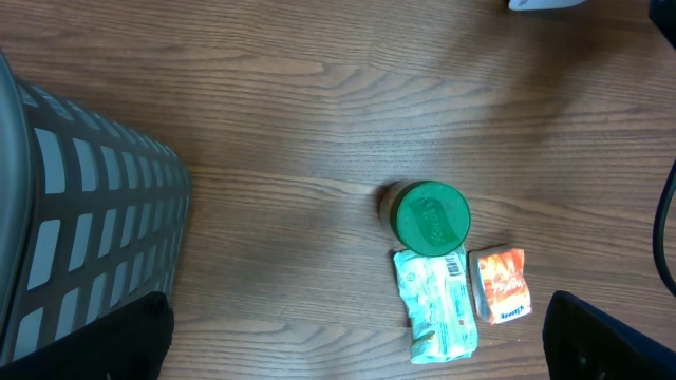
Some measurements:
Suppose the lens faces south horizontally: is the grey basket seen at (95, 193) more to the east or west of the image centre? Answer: East
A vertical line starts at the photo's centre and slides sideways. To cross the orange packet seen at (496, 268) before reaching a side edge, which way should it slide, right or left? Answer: Right
